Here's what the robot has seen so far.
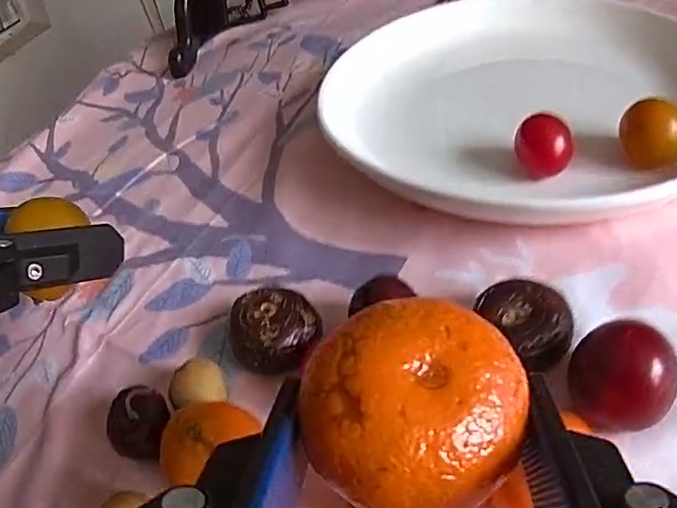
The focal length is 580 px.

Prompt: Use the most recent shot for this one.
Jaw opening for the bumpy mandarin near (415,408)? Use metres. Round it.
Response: approximately 0.04m

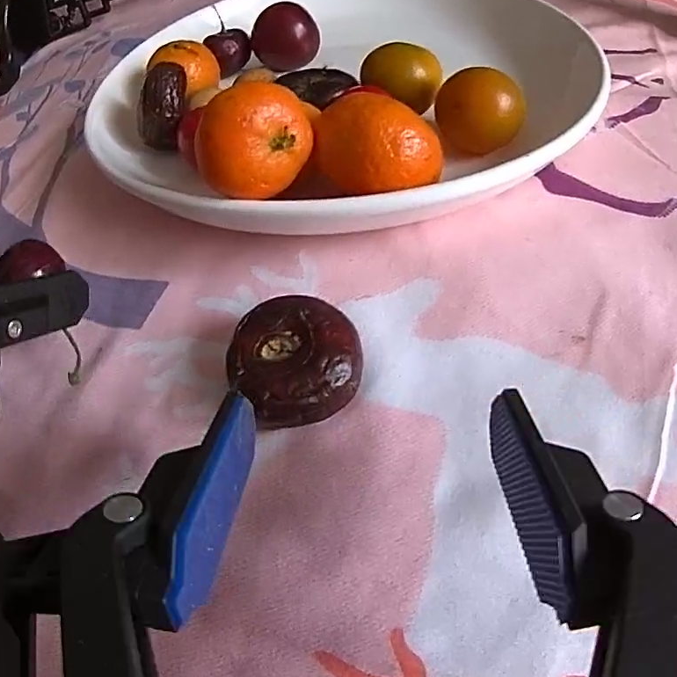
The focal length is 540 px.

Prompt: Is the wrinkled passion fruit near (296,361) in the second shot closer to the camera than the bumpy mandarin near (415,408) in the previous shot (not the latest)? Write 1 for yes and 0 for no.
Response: 0

